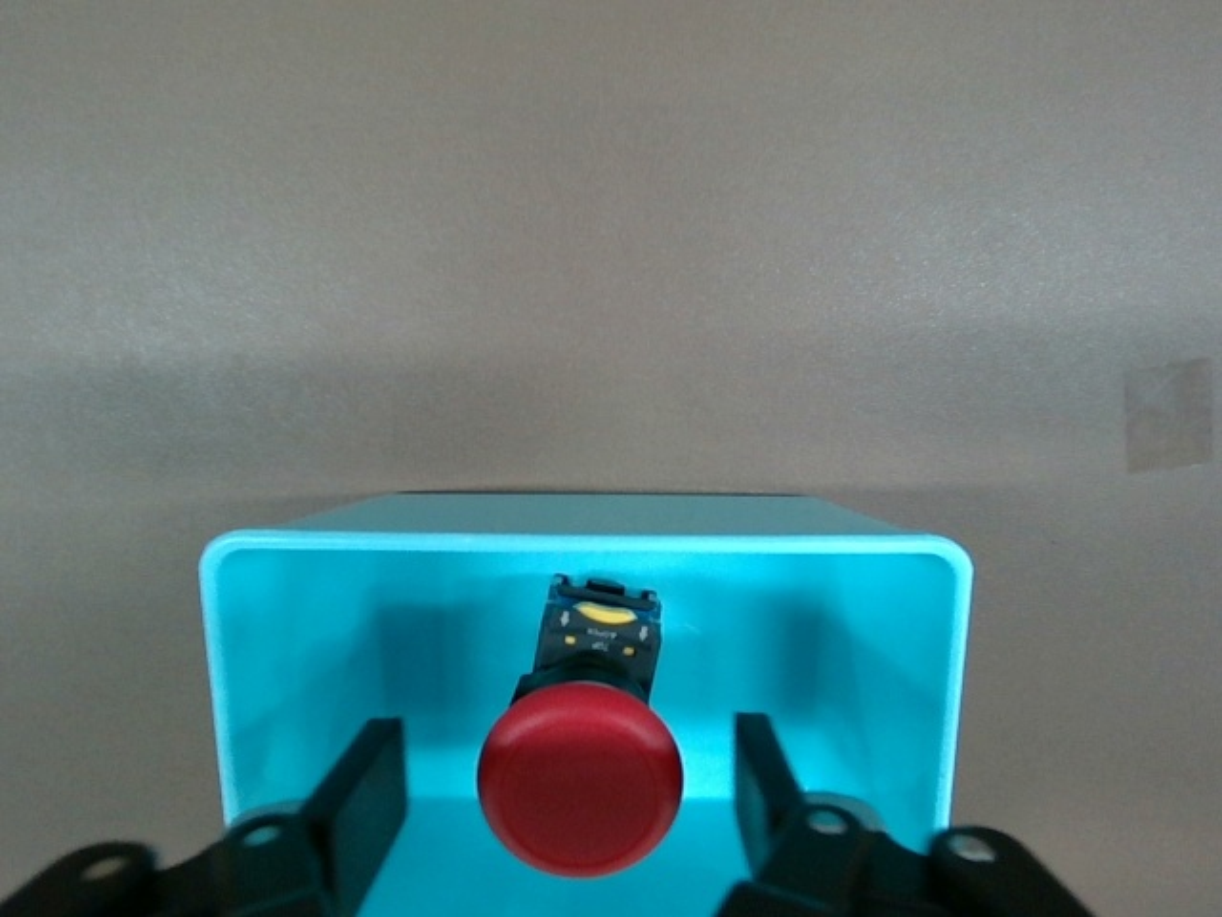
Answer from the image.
Q1. Compute the depth of the red button near [579, 763] in camera coordinates.
a) 6 centimeters
b) 27 centimeters
c) 13 centimeters
A1. c

Q2. Does a 2 centimeters opening suffice to grasp the red button near [579, 763] across its width?
a) No
b) Yes
A2. a

